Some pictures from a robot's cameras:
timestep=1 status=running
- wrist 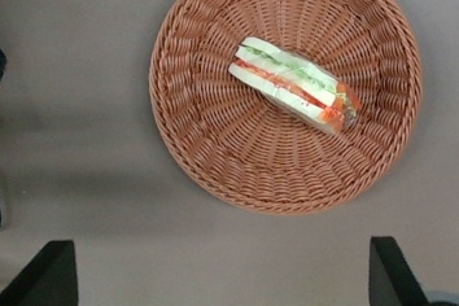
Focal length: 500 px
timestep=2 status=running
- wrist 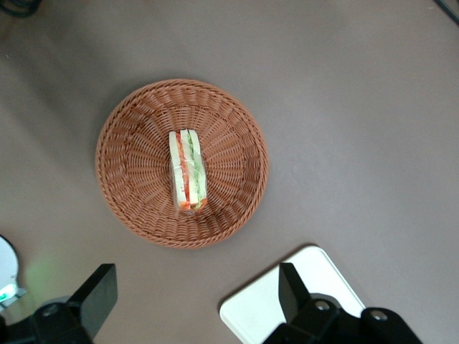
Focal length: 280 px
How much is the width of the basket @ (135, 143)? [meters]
0.289m

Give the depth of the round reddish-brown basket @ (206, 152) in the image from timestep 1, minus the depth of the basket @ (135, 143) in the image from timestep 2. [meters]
0.078m

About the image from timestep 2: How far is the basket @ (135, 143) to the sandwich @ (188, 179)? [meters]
0.148m

